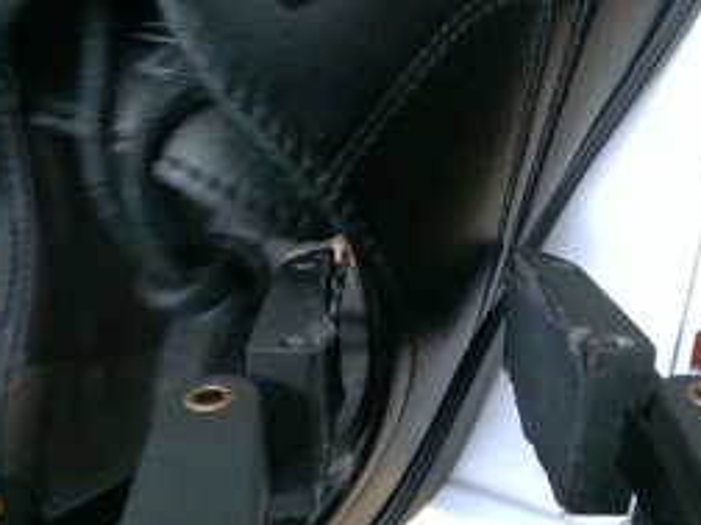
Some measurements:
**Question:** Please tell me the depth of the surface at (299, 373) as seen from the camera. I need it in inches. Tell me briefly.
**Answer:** Maybe 3.0in.

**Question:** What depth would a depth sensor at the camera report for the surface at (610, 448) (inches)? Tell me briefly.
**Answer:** The surface at (610, 448) sits about 3.0in away.

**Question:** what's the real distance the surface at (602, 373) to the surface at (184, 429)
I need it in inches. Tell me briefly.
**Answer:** It comes to 1.9in.

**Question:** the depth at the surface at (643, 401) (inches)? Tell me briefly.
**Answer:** Maybe 2.9in.

